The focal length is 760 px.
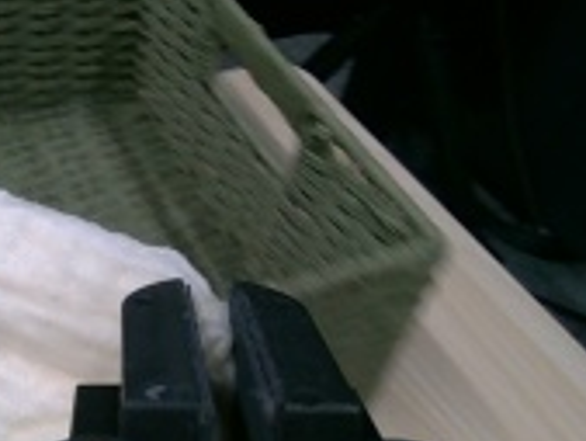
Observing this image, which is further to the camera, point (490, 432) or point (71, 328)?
point (490, 432)

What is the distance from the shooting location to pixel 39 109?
453 mm

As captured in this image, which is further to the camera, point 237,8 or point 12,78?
point 12,78

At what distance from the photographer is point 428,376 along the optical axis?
1.243 ft

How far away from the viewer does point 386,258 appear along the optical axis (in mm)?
262

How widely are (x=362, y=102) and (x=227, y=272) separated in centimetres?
120.5

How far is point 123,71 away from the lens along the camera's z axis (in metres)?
0.465

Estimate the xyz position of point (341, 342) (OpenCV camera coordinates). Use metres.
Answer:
(0.017, 0.045, 0.286)

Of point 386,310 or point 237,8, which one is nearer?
point 386,310

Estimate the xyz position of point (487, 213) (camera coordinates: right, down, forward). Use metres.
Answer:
(0.364, -0.009, 1.584)

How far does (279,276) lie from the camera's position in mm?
367

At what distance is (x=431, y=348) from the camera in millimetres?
391

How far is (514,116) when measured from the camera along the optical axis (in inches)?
58.92

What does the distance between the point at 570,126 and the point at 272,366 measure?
1.452 metres

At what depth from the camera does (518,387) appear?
15.22 inches

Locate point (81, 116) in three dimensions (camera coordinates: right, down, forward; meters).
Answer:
(-0.130, -0.065, 0.455)

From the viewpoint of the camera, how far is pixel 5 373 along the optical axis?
0.116 metres

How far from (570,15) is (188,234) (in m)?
1.129

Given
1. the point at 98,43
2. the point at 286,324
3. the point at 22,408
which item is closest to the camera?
the point at 286,324

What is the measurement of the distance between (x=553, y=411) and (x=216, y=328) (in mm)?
317

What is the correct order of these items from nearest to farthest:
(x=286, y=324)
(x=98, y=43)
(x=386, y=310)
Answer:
(x=286, y=324), (x=386, y=310), (x=98, y=43)

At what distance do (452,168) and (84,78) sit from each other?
1.139 m

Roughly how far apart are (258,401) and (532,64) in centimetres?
144.6
